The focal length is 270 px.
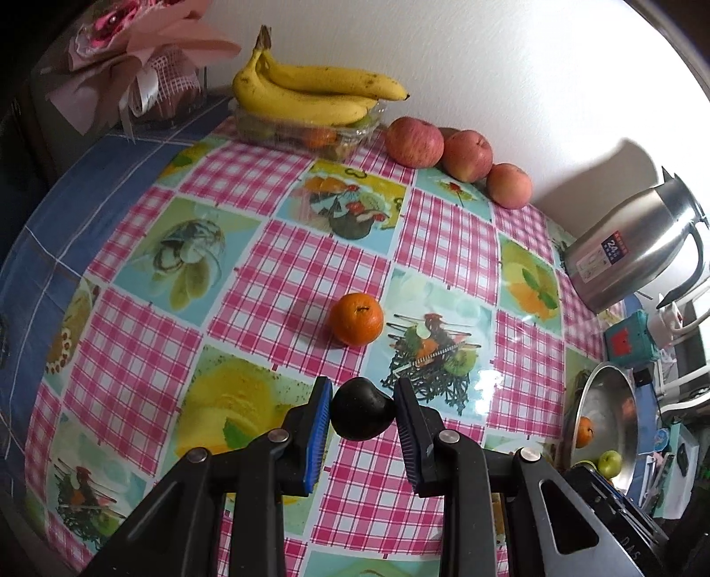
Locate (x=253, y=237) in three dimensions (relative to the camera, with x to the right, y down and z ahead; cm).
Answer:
(-9.7, -6.8, 22.9)

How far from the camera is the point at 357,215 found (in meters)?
0.26

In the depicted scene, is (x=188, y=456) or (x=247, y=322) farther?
(x=247, y=322)

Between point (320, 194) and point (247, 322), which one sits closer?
point (247, 322)

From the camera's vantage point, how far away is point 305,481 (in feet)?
0.21

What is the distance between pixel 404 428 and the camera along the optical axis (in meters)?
0.09

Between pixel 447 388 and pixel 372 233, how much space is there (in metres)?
0.16

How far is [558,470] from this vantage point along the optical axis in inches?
8.10

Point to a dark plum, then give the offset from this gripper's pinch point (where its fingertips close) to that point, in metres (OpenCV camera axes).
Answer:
(361,410), offset (0.001, 0.006, -0.023)

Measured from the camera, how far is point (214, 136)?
0.28m

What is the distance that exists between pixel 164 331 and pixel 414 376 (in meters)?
0.21

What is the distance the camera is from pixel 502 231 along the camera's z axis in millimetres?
320

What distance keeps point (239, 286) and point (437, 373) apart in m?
0.18

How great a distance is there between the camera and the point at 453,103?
0.953 ft

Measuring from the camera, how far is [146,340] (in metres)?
0.17

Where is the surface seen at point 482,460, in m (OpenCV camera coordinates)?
(0.035, 0.042, 0.064)

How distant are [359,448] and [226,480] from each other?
0.14 m
